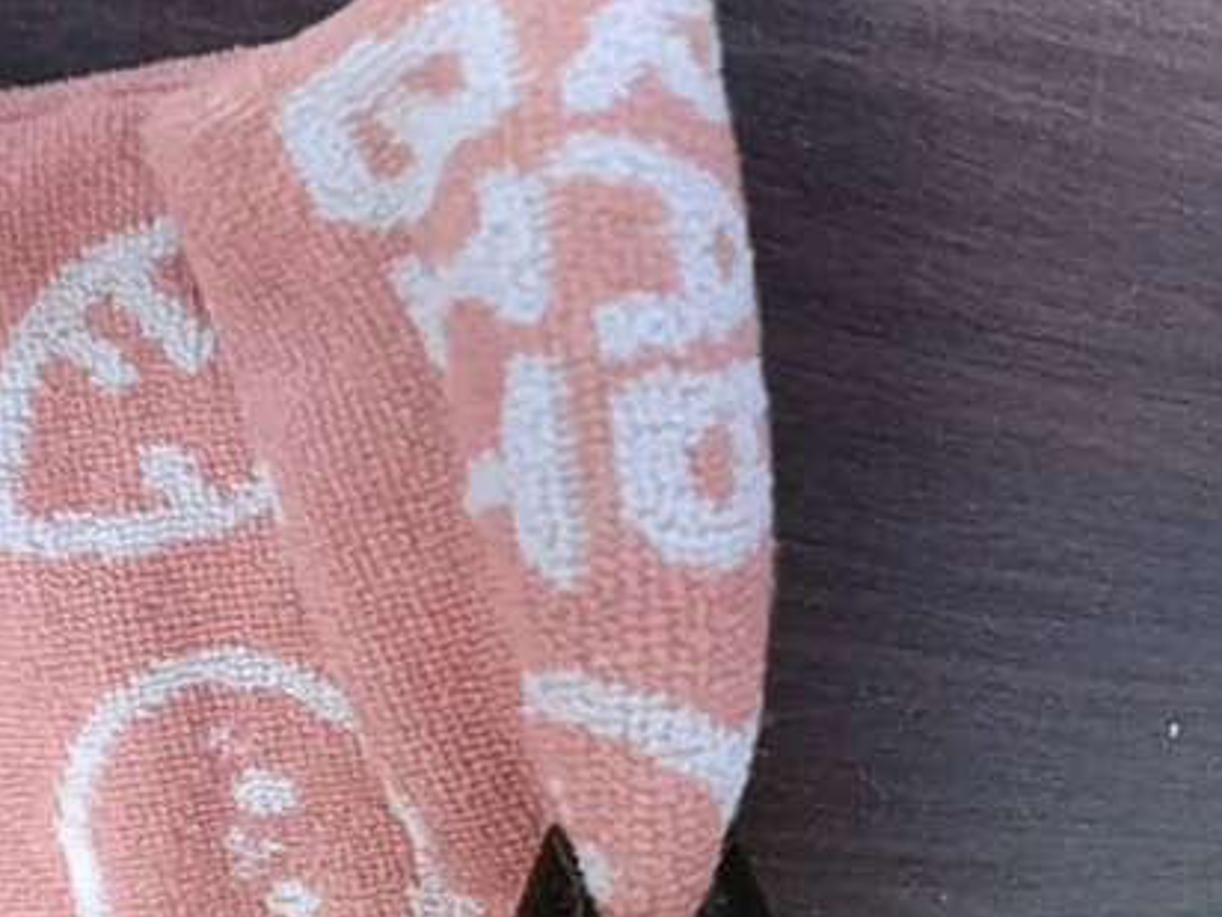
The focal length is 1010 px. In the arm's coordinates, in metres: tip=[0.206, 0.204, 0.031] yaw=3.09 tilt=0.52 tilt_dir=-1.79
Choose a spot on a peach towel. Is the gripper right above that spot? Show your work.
Peach towel: pixel (220, 470)
Going straight down, the gripper lands at: (645, 862)
Offset right in the picture ≈ -0.045 m
Offset up in the picture ≈ 0.041 m
Picture right, in the arm's axes = (cos(yaw), sin(yaw)) = (cos(3.09), sin(3.09)) = (-0.999, 0.052)
Picture up, in the arm's axes = (-sin(yaw), cos(yaw)) = (-0.052, -0.999)
Move = offset right × picture right + offset up × picture up = -0.045 × (-0.999, 0.052) + 0.041 × (-0.052, -0.999) = (0.043, -0.043) m
Target = tip + move = (0.206, 0.204) + (0.043, -0.043) = (0.249, 0.161) m
Distance to move = √(0.043² + (-0.043)²) = 0.061 m
Lined up (within 0.02 m)? 0.061 ≥ 0.02, so no
